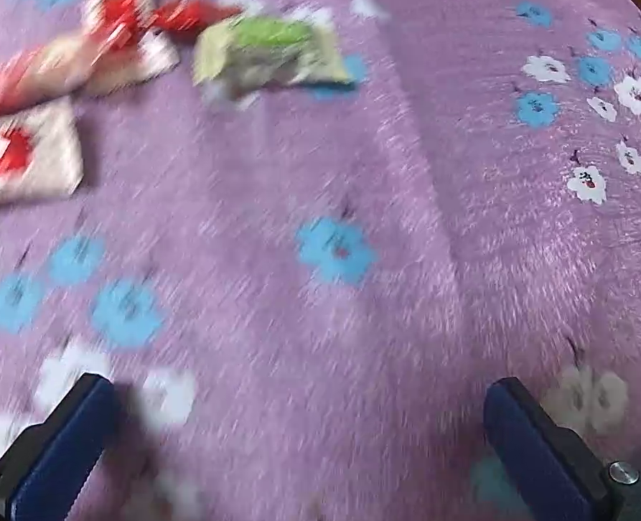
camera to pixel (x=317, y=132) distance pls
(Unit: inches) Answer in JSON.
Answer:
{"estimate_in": 5.9}
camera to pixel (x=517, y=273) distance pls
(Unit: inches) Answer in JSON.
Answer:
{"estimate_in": 5.3}
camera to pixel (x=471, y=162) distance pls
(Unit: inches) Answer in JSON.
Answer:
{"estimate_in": 5.9}
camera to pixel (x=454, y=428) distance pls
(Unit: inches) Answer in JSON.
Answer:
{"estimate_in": 4.5}
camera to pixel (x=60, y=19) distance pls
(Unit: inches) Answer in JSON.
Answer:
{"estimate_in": 6.7}
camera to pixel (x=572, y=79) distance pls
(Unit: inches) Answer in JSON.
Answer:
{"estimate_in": 7.1}
